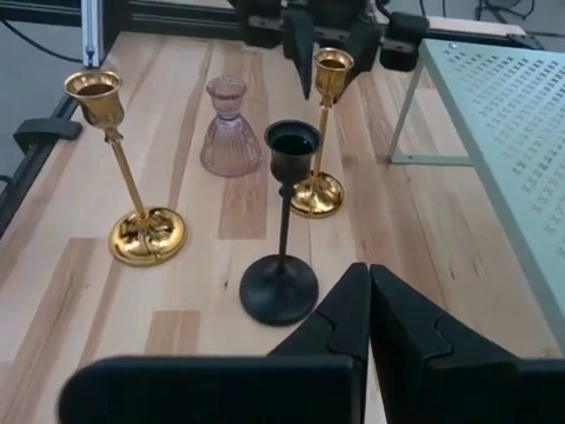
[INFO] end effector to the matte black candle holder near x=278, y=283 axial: 7.4 inches
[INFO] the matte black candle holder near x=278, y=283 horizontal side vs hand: Left
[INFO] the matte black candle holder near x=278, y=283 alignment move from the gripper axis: Left by 2.3 inches / down by 4.5 inches
